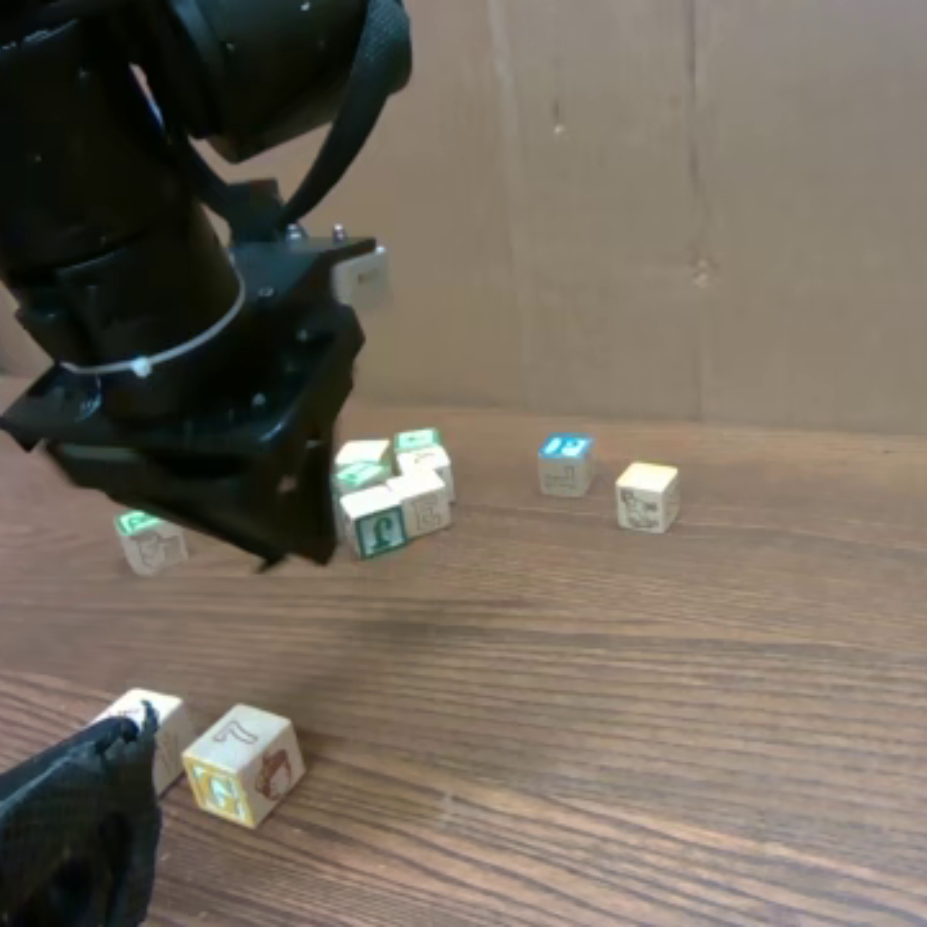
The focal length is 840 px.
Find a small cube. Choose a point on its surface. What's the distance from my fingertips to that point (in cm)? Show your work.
Where the fingertips would meet: at (590, 767), depth ≈ 9.5 cm
Small cube: at (243, 760), depth ≈ 31.5 cm
Forward = object depth - fingertip depth = 31.5 - 9.5 = 22.0 cm
Right of the fingertips ≈ -13.2 cm
Down from the fingertips ≈ 7.9 cm
Distance = √(forward² + right² + down²) = √(22.0² + (-13.2)² + 7.9²) = 26.8 cm
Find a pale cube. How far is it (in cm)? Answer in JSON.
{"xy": [178, 730], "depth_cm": 34.7}
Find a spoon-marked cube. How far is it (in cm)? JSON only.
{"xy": [567, 449], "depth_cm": 54.3}
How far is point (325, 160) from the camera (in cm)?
24.6
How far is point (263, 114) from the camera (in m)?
0.219
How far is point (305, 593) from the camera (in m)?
0.471
